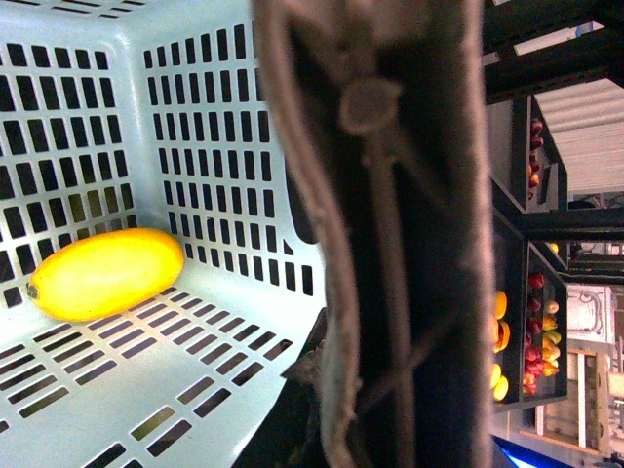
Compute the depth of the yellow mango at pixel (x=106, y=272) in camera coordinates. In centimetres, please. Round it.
About 27 centimetres.
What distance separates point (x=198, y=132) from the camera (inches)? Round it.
About 11 inches.
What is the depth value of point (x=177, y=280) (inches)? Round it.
About 13 inches.
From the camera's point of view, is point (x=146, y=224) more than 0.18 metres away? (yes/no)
Yes.
